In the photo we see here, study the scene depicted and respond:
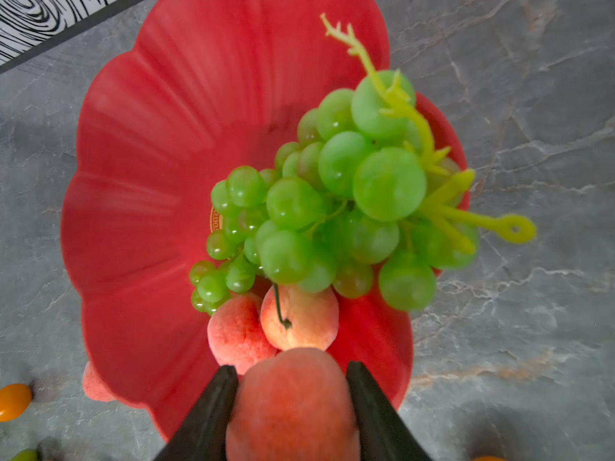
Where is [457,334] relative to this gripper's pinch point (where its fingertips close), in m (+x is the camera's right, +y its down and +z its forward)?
(0.088, 0.003, 0.051)

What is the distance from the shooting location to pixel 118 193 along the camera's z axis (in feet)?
0.629

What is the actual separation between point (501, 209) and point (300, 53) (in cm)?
13.4

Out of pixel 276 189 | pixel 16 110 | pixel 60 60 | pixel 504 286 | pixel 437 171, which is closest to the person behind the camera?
pixel 437 171

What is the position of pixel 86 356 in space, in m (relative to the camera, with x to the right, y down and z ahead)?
(-0.224, 0.119, 0.247)

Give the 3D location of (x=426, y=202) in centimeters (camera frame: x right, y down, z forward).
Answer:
(3.3, -0.7, 7.4)

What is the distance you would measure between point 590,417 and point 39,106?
51.7cm

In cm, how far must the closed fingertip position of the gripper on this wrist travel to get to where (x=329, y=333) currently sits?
3.9

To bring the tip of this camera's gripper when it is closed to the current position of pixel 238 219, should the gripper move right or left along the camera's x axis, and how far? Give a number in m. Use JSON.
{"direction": "left", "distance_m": 0.031}

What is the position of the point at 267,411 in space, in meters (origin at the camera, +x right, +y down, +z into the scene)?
(-0.012, 0.049, 0.074)

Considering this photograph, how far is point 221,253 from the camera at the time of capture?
0.156m

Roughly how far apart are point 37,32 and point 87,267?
1.126 feet

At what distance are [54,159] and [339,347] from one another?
0.353 meters

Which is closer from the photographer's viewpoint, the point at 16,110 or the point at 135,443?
the point at 135,443

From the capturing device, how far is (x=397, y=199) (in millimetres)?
67

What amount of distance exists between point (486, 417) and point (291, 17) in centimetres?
22.0

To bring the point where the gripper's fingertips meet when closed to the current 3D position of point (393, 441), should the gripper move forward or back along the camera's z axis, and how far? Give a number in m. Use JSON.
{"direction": "back", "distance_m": 0.033}

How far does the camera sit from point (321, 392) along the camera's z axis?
7.9 cm

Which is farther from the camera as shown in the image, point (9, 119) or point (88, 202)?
point (9, 119)

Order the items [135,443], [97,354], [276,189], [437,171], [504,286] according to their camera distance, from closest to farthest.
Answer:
[437,171] → [276,189] → [504,286] → [97,354] → [135,443]

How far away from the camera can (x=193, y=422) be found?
65 mm

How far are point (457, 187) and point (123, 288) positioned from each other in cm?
21.6

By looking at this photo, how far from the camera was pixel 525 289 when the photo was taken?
0.137 meters

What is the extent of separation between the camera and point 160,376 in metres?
0.163

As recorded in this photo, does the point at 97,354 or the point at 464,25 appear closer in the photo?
the point at 464,25

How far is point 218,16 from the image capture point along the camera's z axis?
15.2 cm

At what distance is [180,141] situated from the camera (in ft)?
0.649
